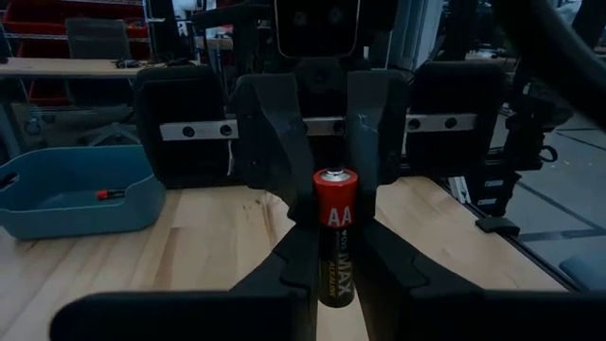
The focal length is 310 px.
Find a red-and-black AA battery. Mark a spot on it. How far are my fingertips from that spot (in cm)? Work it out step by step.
Where the fingertips would meet: pixel (333, 227), depth ~ 11.0 cm
Red-and-black AA battery: pixel (335, 181), depth ~ 9.6 cm
Ahead = object depth - fingertip depth = 9.6 - 11.0 = -1.4 cm
Right of the fingertips ~ -0.1 cm
Down from the fingertips ~ -1.7 cm
Total distance = sqrt(ahead**2 + right**2 + down**2) = sqrt((-1.4)**2 + (-0.1)**2 + (-1.7)**2) = 2.2 cm
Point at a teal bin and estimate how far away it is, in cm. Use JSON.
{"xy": [55, 179], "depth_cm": 47.5}
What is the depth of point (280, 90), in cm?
13.9
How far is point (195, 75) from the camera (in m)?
0.149
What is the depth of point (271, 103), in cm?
13.5
